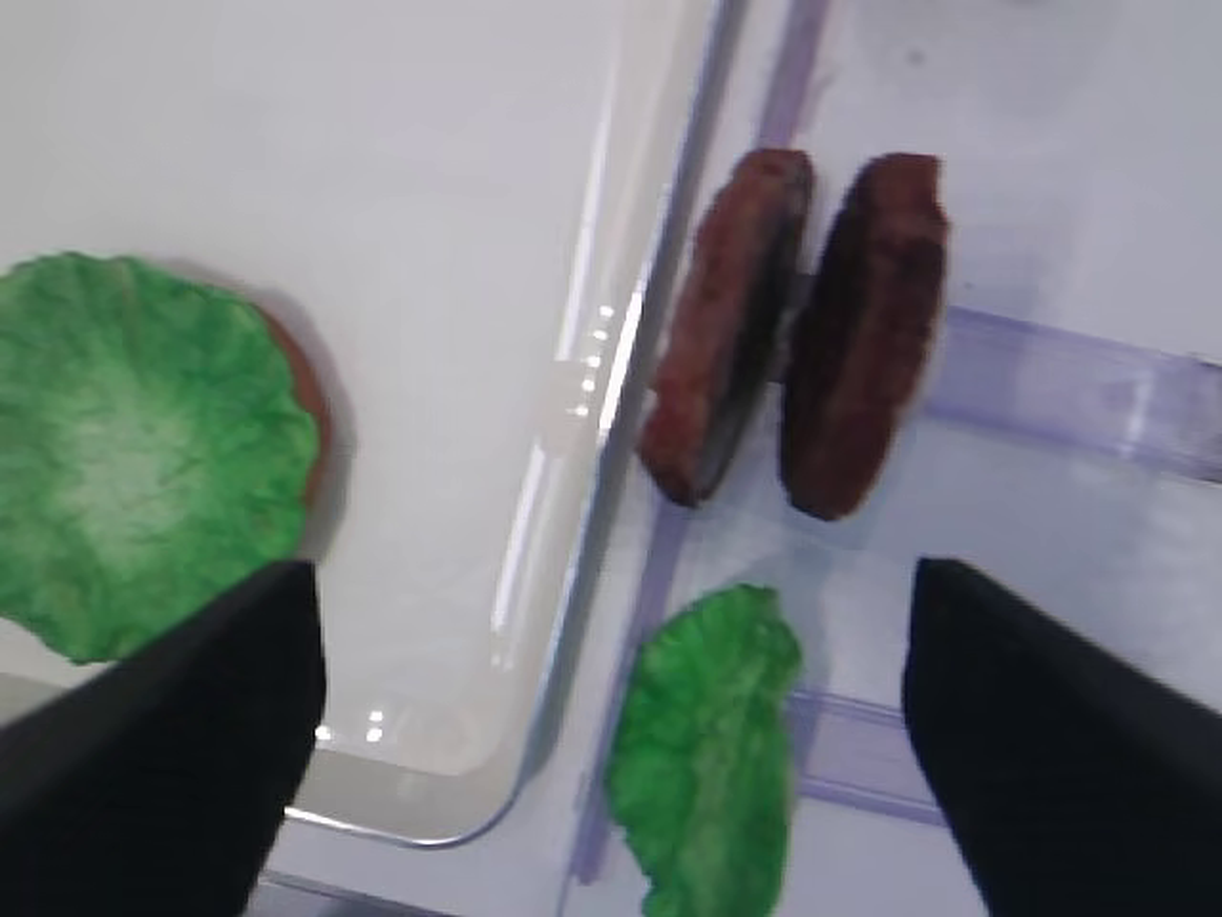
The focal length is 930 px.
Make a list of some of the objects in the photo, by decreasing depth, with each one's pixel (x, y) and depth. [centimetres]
- white tray: [455, 207], 28.6 cm
- brown patty: [308, 390], 28.1 cm
- green lettuce leaf: [157, 449], 27.7 cm
- green lettuce leaf: [699, 776], 27.2 cm
- brown patty: [713, 367], 19.9 cm
- brown patty: [862, 342], 19.1 cm

